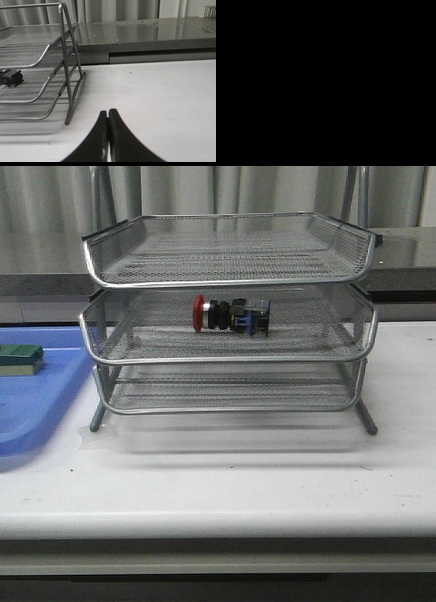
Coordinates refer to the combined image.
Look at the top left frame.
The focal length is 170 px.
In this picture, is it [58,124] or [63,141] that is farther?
[58,124]

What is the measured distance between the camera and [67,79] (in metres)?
0.42

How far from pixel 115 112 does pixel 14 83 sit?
1.133ft

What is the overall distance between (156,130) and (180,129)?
0.05 meters

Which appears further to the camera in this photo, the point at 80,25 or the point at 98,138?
the point at 80,25

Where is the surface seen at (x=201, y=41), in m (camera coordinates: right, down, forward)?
(0.363, -0.138, 0.646)

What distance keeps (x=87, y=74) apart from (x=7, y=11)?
40.82 inches

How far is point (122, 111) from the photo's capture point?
1.398ft

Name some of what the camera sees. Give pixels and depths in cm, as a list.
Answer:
- rack [68,81]: 42.3 cm

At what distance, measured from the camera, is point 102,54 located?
2.270 feet

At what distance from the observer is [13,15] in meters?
1.28

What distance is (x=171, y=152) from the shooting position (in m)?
0.31

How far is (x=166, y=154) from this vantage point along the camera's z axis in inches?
12.22

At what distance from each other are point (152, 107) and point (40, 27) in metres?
0.49

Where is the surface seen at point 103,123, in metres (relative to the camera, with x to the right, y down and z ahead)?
(-0.002, 0.026, 0.093)

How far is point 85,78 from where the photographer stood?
23.86 inches

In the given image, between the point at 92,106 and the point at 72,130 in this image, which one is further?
the point at 92,106

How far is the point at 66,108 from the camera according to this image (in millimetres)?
452
